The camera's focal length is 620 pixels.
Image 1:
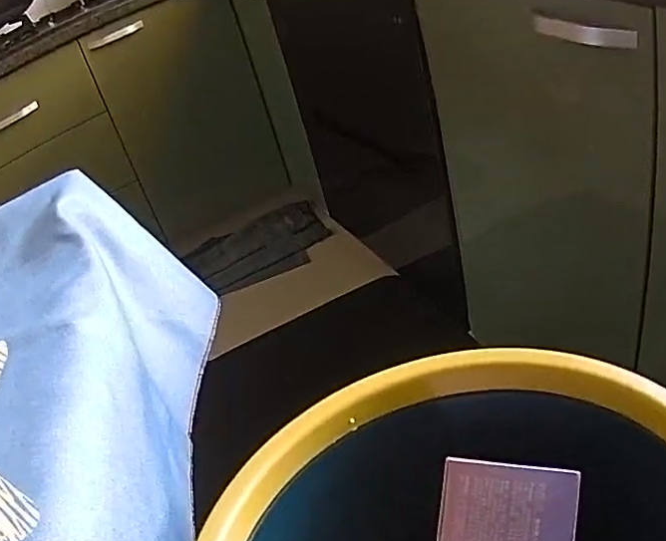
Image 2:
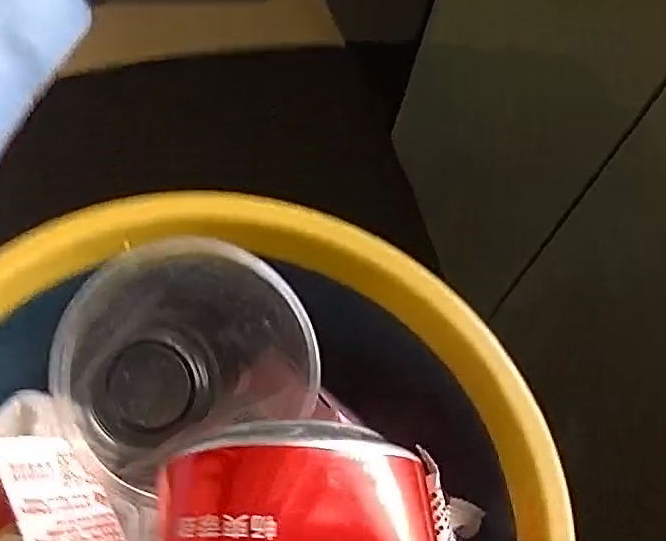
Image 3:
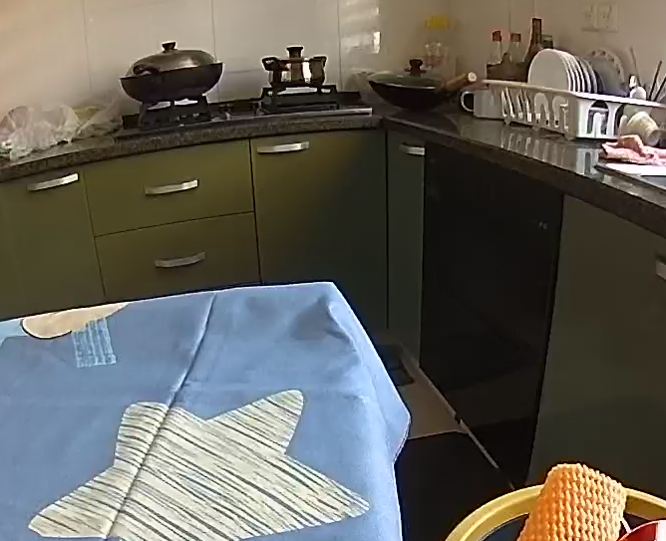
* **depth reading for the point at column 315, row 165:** 1.8 metres
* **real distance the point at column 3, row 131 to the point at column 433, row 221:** 1.4 metres
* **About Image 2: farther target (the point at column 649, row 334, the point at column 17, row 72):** the point at column 649, row 334
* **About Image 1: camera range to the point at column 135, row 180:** 1.6 metres
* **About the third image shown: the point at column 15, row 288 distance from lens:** 1.6 metres
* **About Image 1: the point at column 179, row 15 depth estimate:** 1.5 metres
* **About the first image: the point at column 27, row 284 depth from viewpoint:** 0.4 metres
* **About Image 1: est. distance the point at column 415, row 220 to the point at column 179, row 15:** 0.8 metres
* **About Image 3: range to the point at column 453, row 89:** 1.8 metres
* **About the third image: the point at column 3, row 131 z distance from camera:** 1.8 metres
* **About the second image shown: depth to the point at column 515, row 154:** 0.7 metres
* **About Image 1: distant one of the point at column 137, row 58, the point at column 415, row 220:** the point at column 137, row 58
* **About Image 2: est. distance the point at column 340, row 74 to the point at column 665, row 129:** 0.9 metres
